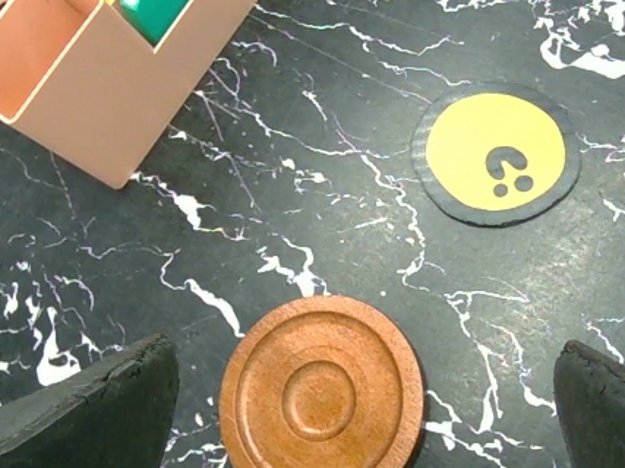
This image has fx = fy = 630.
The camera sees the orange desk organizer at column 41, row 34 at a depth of 15.7 inches.
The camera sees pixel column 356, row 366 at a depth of 12.4 inches.
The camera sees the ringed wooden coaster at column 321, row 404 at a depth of 12.5 inches.
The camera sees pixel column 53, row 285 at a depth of 16.4 inches.
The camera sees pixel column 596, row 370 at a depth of 4.6 inches.
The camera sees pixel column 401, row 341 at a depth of 12.1 inches.
